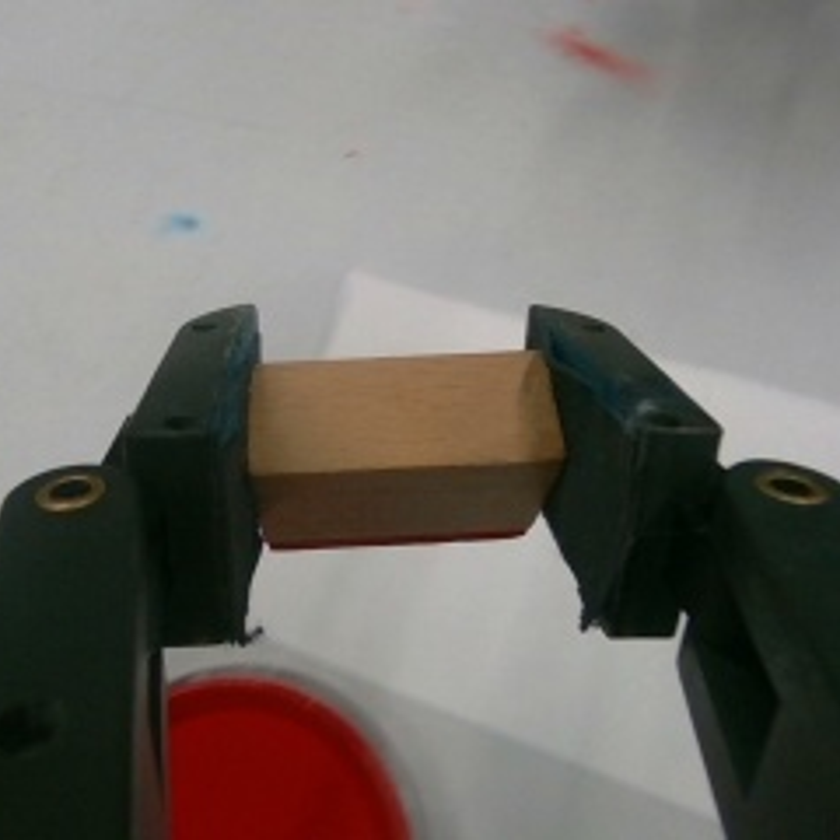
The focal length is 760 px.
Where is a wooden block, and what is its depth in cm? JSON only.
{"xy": [407, 446], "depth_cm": 8.3}
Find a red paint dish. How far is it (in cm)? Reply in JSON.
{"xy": [278, 771], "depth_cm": 15.7}
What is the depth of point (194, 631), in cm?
7.6
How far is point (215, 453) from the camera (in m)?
0.070
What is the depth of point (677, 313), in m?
0.211
